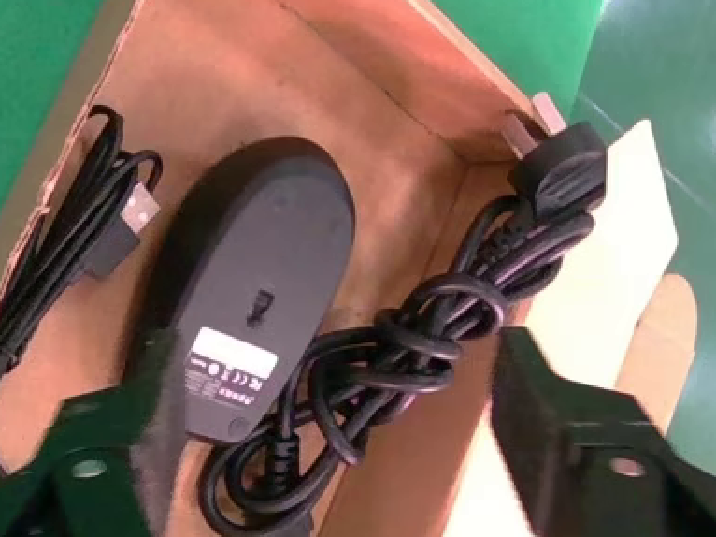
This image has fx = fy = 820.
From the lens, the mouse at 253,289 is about 0.267 meters away.
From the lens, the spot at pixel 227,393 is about 0.271 meters away.
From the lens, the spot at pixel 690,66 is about 1.472 meters away.
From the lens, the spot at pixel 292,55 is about 0.301 meters away.
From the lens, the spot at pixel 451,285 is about 0.282 meters away.
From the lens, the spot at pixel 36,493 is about 0.108 meters away.
